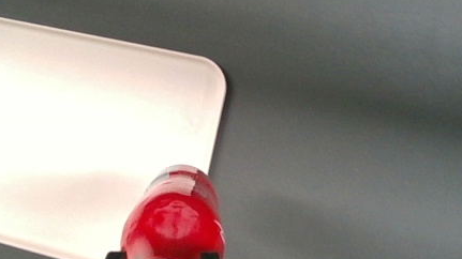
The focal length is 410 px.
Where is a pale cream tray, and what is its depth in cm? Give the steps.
Position in the image: (43, 127)
Edge pixels: (38, 252), (80, 35)
Size in the image = √((80 - 38)² + (252 - 35)²) = 221 px
Real size ≈ 27.1 cm
Depth = focal length × real size / size in the image = 410 × 27.1 / 221 = 50.3 cm
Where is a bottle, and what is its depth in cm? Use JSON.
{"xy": [174, 224], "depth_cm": 16.6}
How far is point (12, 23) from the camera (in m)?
0.506
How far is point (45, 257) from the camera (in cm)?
50.4
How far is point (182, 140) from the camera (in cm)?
48.2
